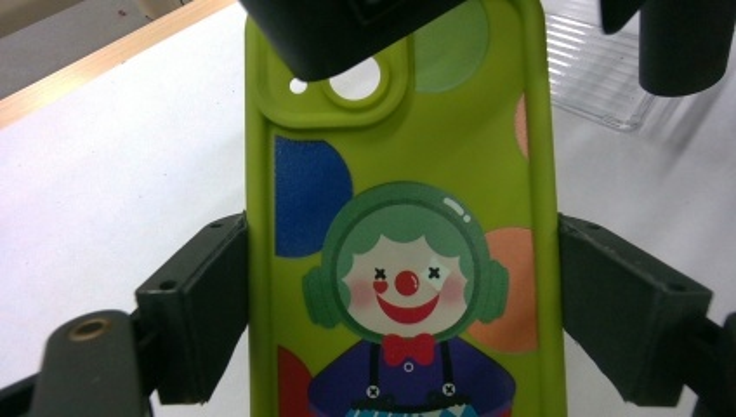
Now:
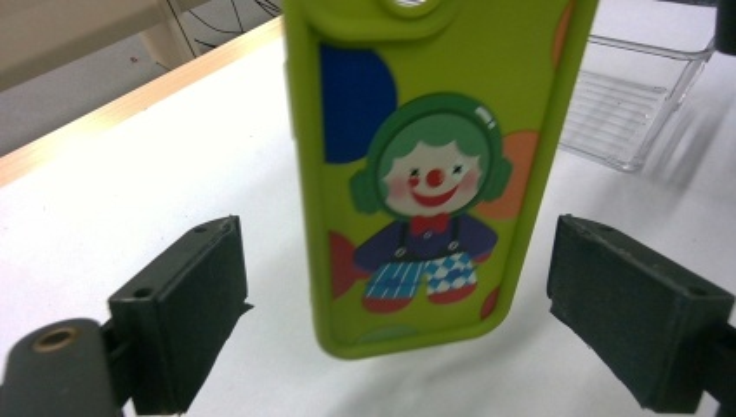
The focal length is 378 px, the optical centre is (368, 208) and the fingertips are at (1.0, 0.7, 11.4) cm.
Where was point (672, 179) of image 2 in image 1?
[670, 139]
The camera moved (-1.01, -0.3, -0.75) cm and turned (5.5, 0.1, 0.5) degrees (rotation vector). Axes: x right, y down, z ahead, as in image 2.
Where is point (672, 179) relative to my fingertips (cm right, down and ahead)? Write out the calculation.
Same point in image 1: (670, 139)
Lens distortion: small
With the camera's turn undone = (670, 139) rotated by (-5.5, -0.1, -0.5) degrees = (665, 173)
Shift in x = 665 − 672 = -7 px, too small to triangulate
Depth ≈ 22.5 cm
Right of the camera ≈ 18.3 cm
Down from the camera ≈ -1.8 cm
From the fingertips = (right, down, depth) − fingertips = (18.3, -1.8, 22.5) − (1.0, 0.7, 11.4) = (17.3, -2.5, 11.1) cm
Between the fingers? no
